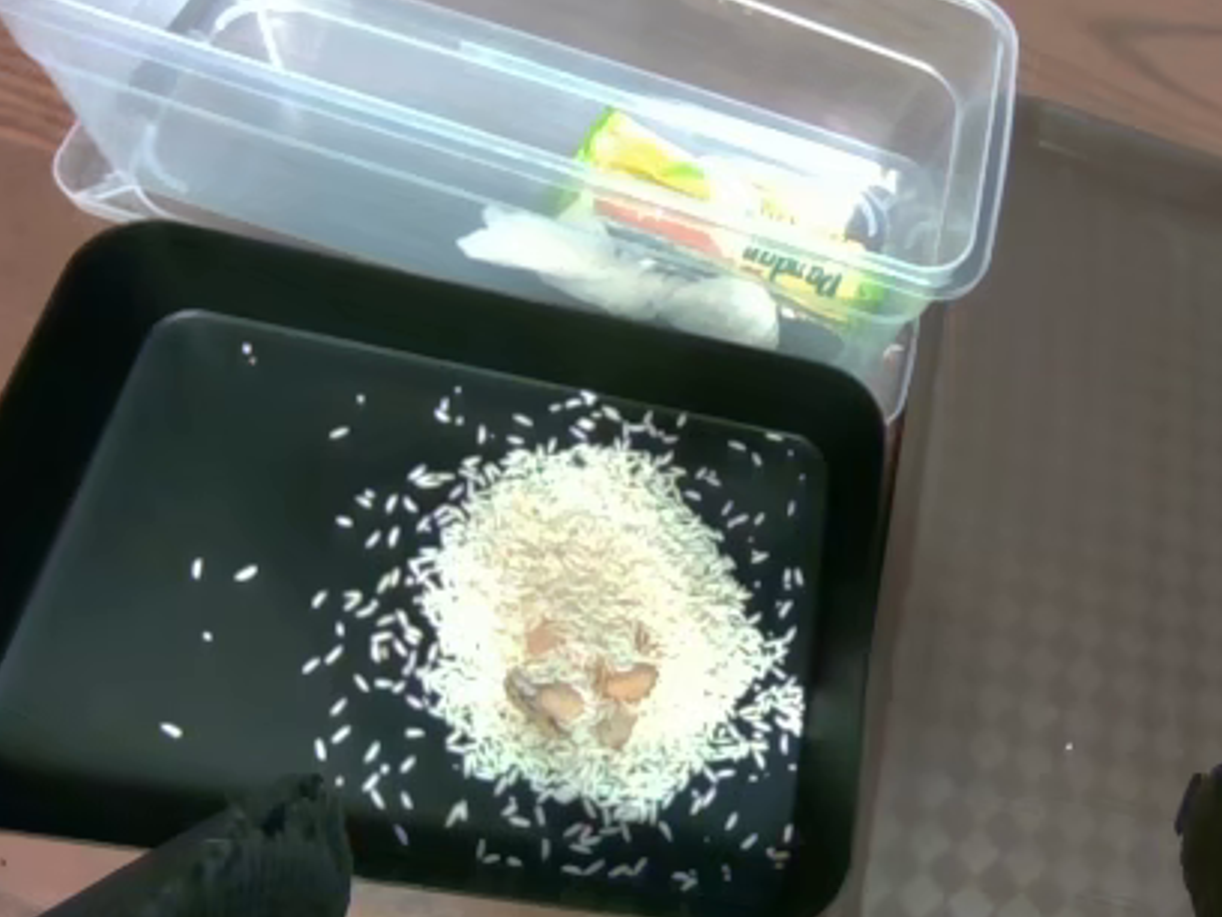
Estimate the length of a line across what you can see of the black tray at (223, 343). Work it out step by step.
Actual span ≈ 16.3 cm
Edges: (344, 776), (412, 280)
Span in the image = √((412 − 344)² + (776 − 280)²) = 501 px
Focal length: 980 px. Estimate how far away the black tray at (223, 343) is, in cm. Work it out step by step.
Distance from the camera = focal length × actual span ÷ span in the image = 980 × 16.3 ÷ 501 = 31.9 cm
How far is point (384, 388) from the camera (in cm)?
34.9
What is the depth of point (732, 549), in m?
0.353
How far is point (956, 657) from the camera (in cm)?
35.7
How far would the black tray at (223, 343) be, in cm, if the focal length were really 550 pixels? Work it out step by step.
Distance from the camera = focal length × actual span ÷ span in the image = 550 × 16.3 ÷ 501 = 17.9 cm
